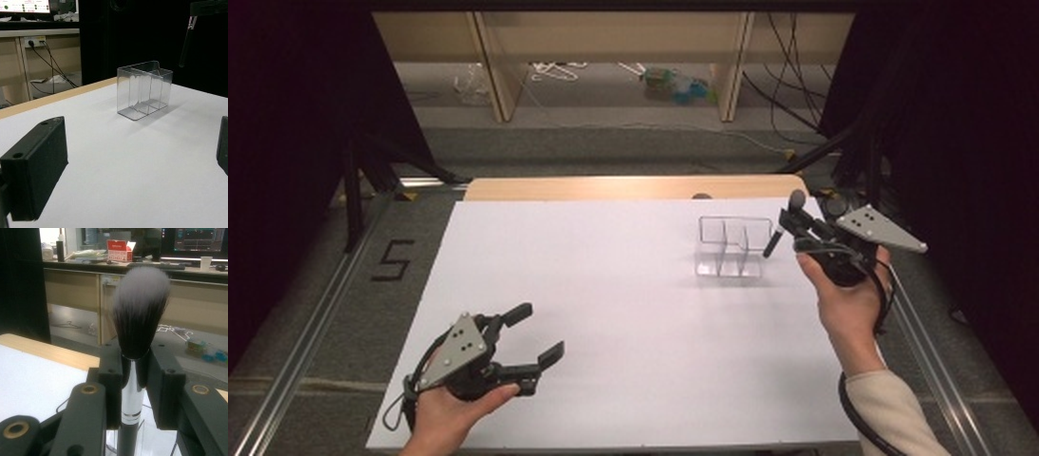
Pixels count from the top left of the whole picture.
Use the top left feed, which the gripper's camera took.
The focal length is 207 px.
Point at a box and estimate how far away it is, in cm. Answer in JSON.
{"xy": [143, 88], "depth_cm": 42.1}
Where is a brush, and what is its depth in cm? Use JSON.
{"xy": [185, 45], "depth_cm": 41.5}
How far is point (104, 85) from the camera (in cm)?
68.6
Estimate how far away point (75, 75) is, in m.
2.00
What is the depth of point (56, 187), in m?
0.27
